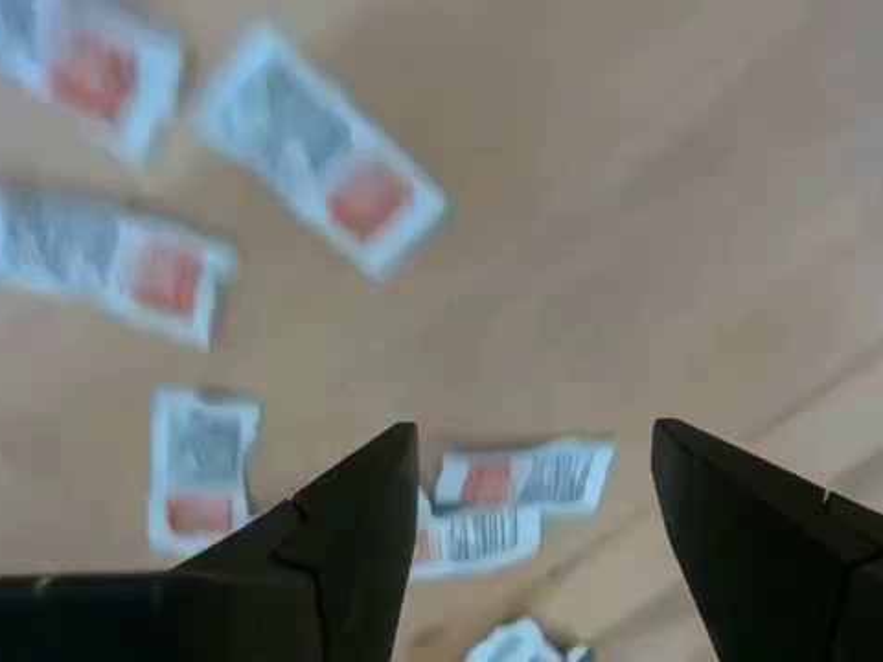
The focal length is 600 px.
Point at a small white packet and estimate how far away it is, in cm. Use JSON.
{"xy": [205, 431], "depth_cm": 18.2}
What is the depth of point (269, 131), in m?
0.149
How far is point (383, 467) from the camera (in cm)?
8.4
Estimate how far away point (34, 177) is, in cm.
14.5
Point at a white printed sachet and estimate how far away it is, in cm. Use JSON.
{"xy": [74, 48], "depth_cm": 13.5}
